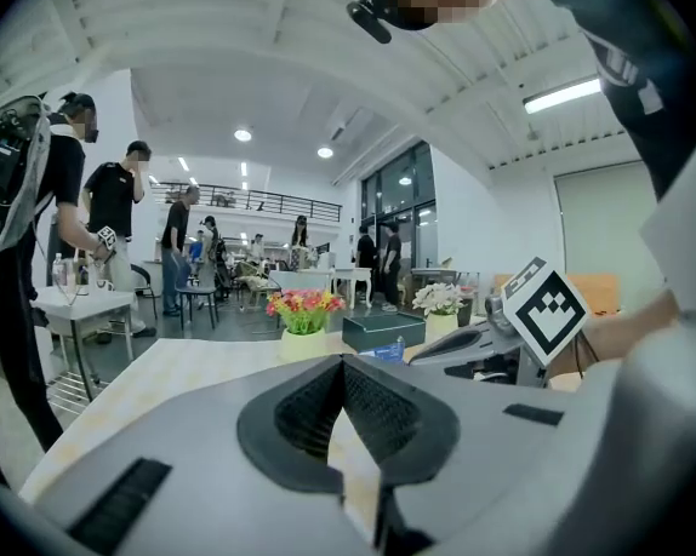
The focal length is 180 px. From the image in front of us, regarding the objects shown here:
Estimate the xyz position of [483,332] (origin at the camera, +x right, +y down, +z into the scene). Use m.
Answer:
(0.159, 0.066, 0.188)

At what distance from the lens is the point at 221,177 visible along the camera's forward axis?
17.212 ft

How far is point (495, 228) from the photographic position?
2719 millimetres

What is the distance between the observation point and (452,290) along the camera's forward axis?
0.682 m

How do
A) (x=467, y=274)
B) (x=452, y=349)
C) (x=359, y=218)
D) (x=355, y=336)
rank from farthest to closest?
1. (x=359, y=218)
2. (x=467, y=274)
3. (x=355, y=336)
4. (x=452, y=349)

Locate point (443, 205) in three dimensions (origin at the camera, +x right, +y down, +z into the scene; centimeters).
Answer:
(209.6, -155.4, 358.7)

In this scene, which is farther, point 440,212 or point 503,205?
point 440,212

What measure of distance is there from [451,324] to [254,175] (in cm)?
758.4

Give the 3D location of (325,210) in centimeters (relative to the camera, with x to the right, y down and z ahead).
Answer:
(-87.5, -268.9, 689.0)

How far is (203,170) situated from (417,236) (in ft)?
24.934

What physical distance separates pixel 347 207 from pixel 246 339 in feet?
21.143

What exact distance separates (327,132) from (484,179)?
16.022ft

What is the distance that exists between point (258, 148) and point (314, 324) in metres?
7.463

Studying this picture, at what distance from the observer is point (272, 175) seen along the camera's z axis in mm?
5816

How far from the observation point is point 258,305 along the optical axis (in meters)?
2.950

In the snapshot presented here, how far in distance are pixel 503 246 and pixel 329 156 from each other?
623.5cm

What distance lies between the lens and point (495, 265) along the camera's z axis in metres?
2.762

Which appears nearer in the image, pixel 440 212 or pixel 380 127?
pixel 440 212

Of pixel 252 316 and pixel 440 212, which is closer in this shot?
pixel 252 316

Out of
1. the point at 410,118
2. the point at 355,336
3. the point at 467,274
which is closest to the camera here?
the point at 355,336

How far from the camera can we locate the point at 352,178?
261.51 inches

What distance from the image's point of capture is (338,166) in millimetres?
6720

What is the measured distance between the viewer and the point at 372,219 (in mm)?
6198
